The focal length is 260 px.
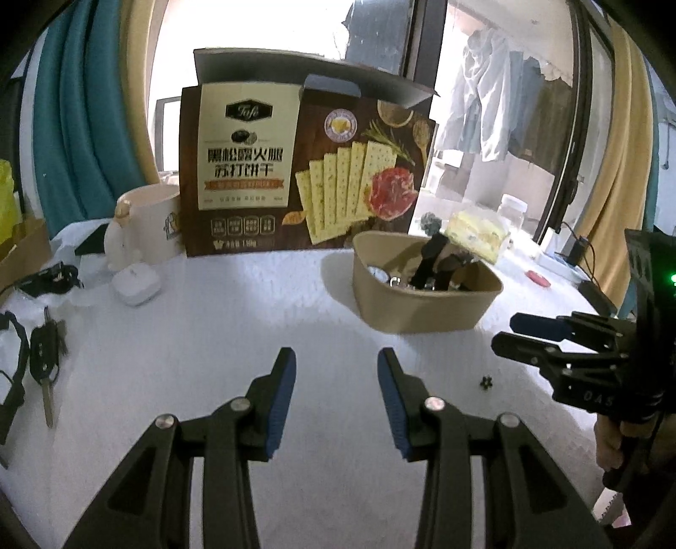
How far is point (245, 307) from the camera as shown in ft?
0.790

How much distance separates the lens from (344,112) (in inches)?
9.78

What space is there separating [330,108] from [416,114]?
122 millimetres

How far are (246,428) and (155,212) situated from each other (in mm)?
282

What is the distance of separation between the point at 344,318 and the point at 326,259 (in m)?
0.109

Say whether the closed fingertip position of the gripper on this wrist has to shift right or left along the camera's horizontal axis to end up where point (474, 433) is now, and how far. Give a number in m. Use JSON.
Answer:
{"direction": "right", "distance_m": 0.046}

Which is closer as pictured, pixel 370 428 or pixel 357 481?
pixel 357 481

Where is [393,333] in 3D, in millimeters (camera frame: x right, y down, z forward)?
(57, 43, 241)

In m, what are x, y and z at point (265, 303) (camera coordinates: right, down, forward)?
(-0.068, 0.015, 0.249)

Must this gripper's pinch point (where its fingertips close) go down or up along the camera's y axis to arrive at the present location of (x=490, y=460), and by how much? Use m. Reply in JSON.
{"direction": "down", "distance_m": 0.020}

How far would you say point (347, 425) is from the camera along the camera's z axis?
0.161m

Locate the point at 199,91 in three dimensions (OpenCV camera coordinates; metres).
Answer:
(-0.140, -0.205, 0.183)

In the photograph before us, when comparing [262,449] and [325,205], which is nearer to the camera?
[262,449]

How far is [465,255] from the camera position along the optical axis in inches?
9.99

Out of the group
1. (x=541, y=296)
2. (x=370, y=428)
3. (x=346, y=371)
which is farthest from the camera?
(x=541, y=296)

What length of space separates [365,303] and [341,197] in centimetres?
15.2

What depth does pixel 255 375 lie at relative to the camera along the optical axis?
0.182 metres

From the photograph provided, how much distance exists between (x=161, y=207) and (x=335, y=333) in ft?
0.799

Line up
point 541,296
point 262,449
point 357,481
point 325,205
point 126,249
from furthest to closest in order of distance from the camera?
point 541,296
point 325,205
point 126,249
point 357,481
point 262,449

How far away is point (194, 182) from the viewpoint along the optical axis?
9.63 inches

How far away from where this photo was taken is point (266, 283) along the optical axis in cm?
27.6

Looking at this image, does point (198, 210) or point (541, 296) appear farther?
point (541, 296)

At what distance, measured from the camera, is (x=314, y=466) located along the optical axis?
0.437 ft

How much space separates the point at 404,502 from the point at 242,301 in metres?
0.222

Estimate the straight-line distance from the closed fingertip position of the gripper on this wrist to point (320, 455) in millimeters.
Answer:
72

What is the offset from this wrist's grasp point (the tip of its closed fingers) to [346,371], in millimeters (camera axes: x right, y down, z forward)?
(10, 31, 68)

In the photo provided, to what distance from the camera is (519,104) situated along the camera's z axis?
873mm
